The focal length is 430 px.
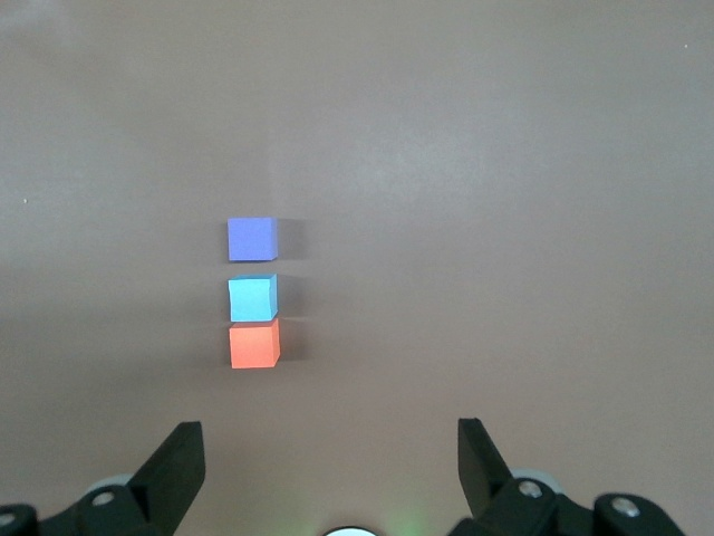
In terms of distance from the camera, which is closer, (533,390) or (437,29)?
(437,29)

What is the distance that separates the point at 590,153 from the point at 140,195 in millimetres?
698

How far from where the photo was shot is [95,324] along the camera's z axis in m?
0.681

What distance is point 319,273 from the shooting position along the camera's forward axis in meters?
0.679

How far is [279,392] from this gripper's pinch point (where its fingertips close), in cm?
57.0

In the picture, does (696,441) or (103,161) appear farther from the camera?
(696,441)

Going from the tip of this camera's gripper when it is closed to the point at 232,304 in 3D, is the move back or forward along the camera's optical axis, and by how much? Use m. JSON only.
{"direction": "forward", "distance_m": 0.463}

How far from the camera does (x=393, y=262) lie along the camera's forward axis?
68.0 cm

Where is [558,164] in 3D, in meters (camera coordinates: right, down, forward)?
(0.308, -0.163, 0.666)

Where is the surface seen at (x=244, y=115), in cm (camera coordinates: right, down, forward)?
(-17.2, -23.1, 64.5)

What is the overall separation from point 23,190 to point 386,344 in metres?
0.606

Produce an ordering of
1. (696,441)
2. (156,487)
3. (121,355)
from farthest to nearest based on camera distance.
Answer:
(696,441) > (121,355) > (156,487)

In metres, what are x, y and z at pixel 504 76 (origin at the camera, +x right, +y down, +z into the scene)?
(0.219, -0.291, 0.647)

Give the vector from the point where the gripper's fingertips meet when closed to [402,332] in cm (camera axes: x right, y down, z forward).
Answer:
(7.9, 4.0, 53.1)

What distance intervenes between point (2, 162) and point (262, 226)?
0.417 metres

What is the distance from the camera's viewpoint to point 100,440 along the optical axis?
705 mm

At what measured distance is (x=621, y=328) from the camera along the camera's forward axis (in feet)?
2.306

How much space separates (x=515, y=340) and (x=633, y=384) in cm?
21.8

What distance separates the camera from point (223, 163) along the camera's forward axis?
2.144 feet

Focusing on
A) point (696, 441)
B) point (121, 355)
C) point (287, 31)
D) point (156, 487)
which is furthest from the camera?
point (696, 441)

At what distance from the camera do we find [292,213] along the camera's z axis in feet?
2.185

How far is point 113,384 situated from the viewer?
694 mm

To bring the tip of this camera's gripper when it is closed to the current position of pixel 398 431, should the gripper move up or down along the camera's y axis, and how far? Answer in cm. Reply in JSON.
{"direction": "down", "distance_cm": 20.9}

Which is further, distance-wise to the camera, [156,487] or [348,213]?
[348,213]

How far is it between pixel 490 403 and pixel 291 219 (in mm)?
442

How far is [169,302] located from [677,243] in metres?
0.817

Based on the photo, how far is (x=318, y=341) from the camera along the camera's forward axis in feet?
2.276
